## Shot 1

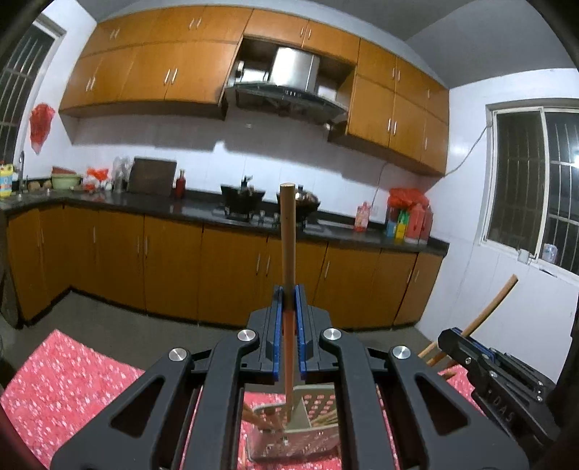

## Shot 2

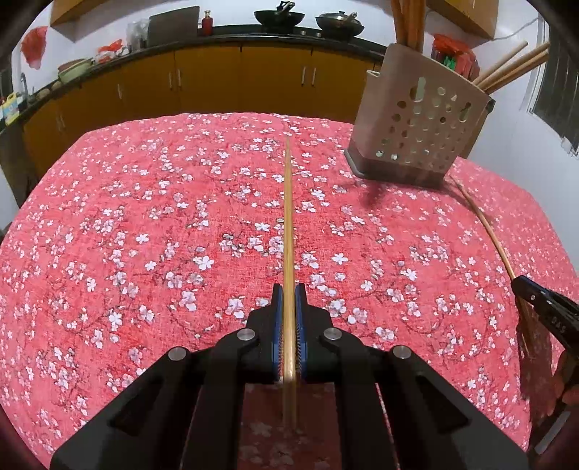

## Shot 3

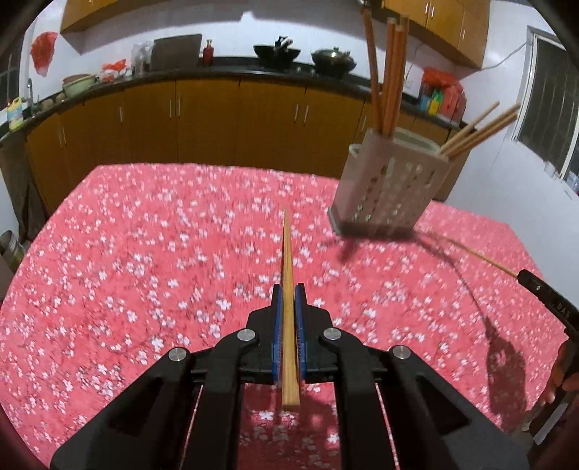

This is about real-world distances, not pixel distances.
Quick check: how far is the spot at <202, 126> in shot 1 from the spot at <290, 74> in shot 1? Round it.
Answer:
distance from the spot at <202, 126> in shot 1 to the spot at <290, 74> in shot 1 is roughly 0.8 m
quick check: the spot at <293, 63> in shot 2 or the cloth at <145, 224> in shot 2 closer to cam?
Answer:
Looking at the spot at <293, 63> in shot 2 and the cloth at <145, 224> in shot 2, what sits nearer the lens is the cloth at <145, 224> in shot 2.
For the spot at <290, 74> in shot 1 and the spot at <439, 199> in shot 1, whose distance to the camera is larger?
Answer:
Seen from the camera, of the spot at <290, 74> in shot 1 and the spot at <439, 199> in shot 1 the further one is the spot at <439, 199> in shot 1.
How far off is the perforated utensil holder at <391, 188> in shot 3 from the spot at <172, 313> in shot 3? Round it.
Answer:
The distance of the spot at <172, 313> in shot 3 from the perforated utensil holder at <391, 188> in shot 3 is about 0.3 m.
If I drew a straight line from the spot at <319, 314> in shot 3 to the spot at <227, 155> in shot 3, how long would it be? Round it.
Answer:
The segment joining the spot at <319, 314> in shot 3 and the spot at <227, 155> in shot 3 has a length of 1.4 m.
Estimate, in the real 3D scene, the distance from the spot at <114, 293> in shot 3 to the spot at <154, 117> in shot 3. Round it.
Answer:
The segment joining the spot at <114, 293> in shot 3 and the spot at <154, 117> in shot 3 has a length of 1.3 m.
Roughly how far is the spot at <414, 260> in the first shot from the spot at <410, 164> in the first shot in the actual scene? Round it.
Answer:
In the real scene, the spot at <414, 260> in the first shot and the spot at <410, 164> in the first shot are separated by 0.9 m, point to point.
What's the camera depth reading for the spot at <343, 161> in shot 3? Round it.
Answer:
The estimated depth of the spot at <343, 161> in shot 3 from the camera is 1.4 m.
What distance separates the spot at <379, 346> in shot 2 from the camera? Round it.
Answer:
The spot at <379, 346> in shot 2 lies at roughly 0.1 m from the camera.
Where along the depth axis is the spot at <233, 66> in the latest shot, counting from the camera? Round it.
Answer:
The camera sees the spot at <233, 66> in the latest shot at a depth of 1.2 m.
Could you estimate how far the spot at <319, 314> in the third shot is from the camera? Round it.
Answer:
The camera is separated from the spot at <319, 314> in the third shot by 0.1 m.
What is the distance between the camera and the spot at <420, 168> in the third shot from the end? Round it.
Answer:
The spot at <420, 168> in the third shot from the end sits 1.8 m from the camera.
